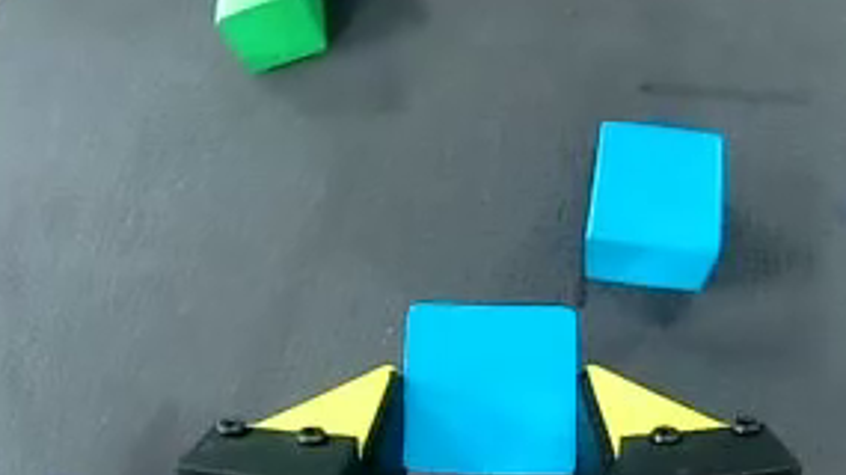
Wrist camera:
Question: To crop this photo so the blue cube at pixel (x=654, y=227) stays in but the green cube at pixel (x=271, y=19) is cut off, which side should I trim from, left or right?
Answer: left

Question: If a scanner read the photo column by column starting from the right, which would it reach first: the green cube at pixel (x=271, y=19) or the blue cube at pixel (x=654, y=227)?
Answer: the blue cube

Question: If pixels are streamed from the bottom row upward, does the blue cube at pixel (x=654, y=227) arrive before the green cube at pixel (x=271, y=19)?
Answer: yes

